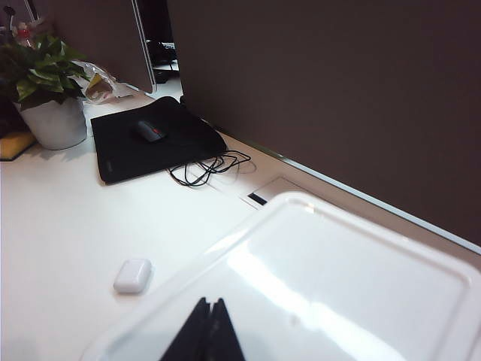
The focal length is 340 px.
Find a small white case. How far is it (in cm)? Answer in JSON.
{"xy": [132, 277], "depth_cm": 49.2}
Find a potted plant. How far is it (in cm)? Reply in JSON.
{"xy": [37, 74], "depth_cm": 72.9}
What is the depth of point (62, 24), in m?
1.450
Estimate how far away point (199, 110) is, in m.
0.935
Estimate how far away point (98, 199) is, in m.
0.692
